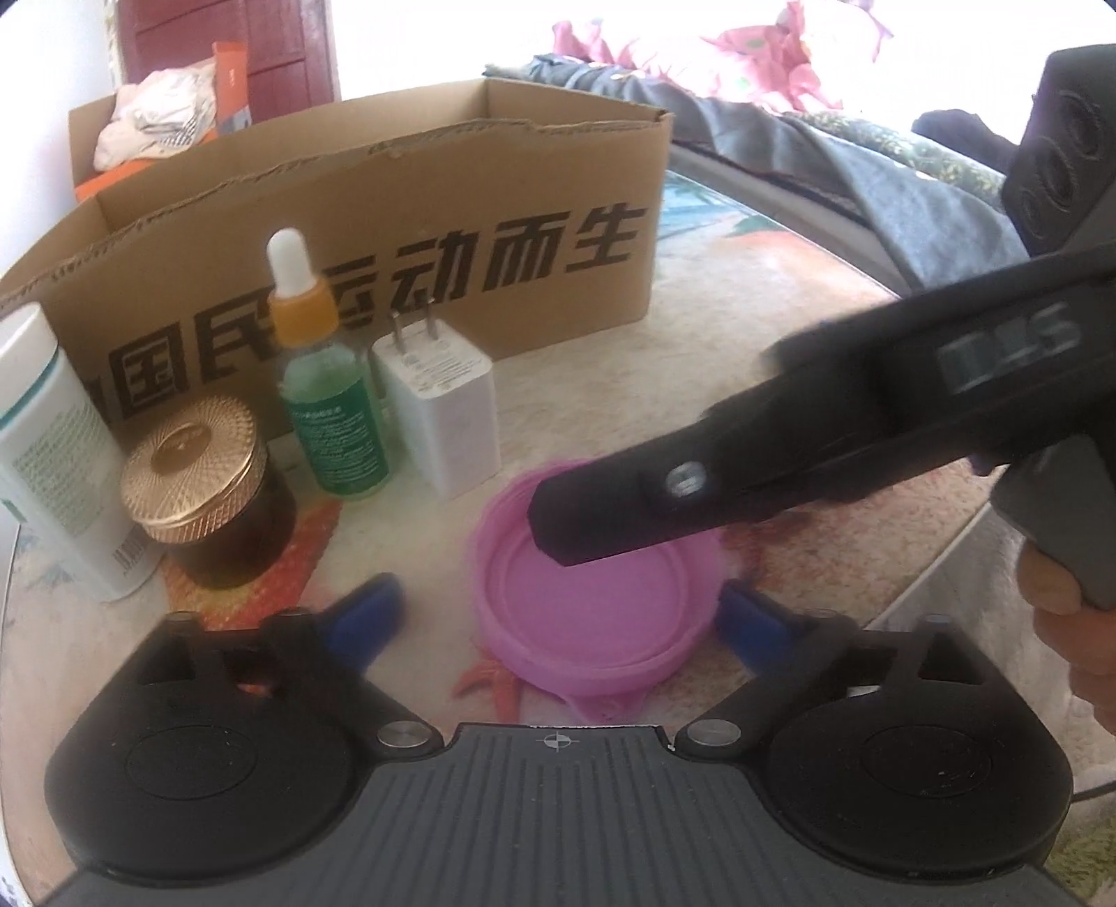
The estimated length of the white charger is 2.4 inches.
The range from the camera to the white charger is 6.0 inches.
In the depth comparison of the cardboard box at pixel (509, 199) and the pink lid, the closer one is the pink lid.
